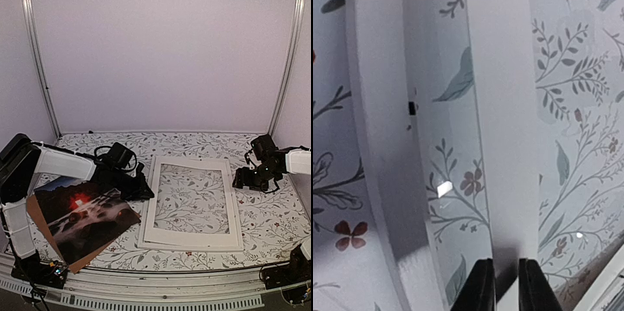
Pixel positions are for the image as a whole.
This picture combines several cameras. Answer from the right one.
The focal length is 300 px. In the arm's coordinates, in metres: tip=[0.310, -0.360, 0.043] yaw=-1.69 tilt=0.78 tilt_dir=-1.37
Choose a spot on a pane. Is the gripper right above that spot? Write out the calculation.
Pane: pixel (435, 48)
Spot straight below the gripper: (495, 262)
Gap right in the picture ≈ 0.002 m
Gap up in the picture ≈ 0.075 m
Picture right, in the arm's axes = (cos(yaw), sin(yaw)) = (cos(-1.69), sin(-1.69)) = (-0.119, -0.993)
Picture up, in the arm's axes = (-sin(yaw), cos(yaw)) = (0.993, -0.119)
Move = gap right × picture right + gap up × picture up = 0.002 × (-0.119, -0.993) + 0.075 × (0.993, -0.119) = (0.074, -0.011) m
Target = tip + move = (0.310, -0.360) + (0.074, -0.011) = (0.384, -0.371) m
Distance to move = √(0.074² + (-0.011)²) = 0.075 m
Lined up (within 0.02 m)? 0.075 ≥ 0.02, so no
